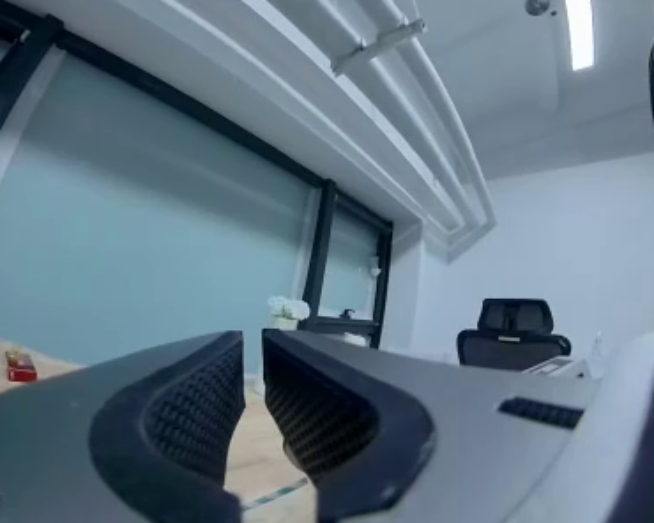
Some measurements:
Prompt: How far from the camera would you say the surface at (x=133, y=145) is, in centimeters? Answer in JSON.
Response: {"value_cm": 76.8}

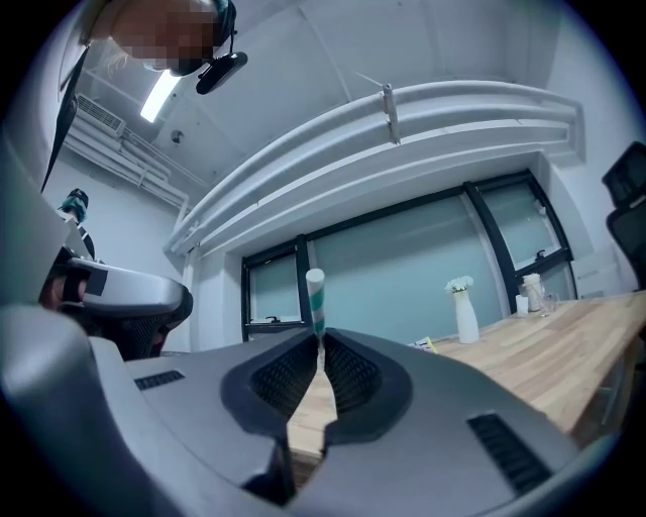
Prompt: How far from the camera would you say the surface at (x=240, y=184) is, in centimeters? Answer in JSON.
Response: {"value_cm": 100.8}

